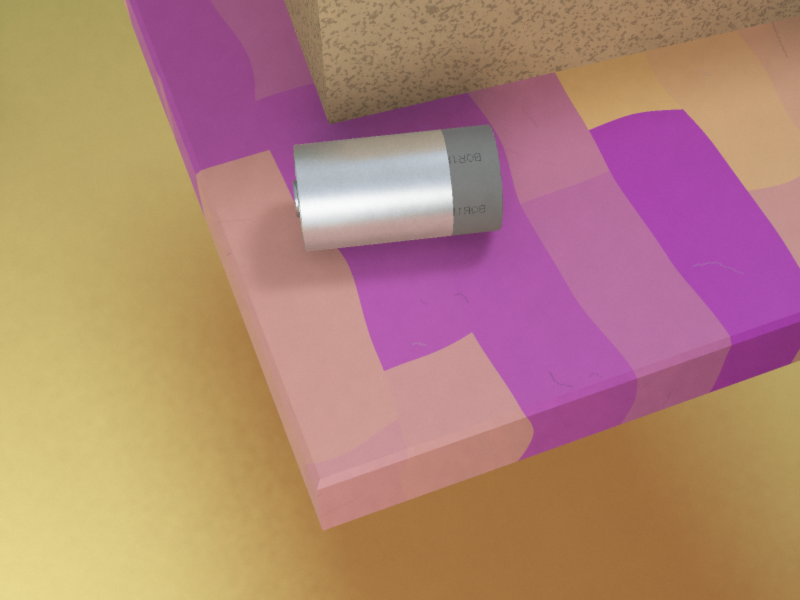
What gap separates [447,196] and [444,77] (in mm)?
68

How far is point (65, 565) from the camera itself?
1.158 metres

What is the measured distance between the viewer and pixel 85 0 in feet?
5.274

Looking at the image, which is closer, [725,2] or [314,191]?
[314,191]

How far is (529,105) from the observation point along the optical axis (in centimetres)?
43.0

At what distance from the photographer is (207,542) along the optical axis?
1168 millimetres

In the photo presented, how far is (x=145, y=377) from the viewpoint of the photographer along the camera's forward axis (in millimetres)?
1275

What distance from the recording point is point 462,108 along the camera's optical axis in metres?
0.430

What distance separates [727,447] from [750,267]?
34.12 inches

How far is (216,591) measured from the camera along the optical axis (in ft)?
3.740

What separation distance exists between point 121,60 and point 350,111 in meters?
1.187

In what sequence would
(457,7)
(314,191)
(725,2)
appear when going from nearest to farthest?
(314,191) → (457,7) → (725,2)

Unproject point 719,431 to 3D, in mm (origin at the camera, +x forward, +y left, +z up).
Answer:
(1226, -313, -129)

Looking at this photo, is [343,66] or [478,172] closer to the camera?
[478,172]

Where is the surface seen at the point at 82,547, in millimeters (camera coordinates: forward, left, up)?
(1168, 296, -231)

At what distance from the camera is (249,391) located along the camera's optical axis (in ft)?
4.142

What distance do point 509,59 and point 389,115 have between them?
0.045 m

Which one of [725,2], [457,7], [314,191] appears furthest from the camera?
[725,2]

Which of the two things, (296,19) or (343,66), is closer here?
(343,66)

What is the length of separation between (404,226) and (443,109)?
0.069 meters

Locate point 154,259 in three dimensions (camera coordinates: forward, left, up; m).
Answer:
(1.362, 0.267, 0.044)

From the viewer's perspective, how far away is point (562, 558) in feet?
3.780

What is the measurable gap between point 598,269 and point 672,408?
2.906 ft
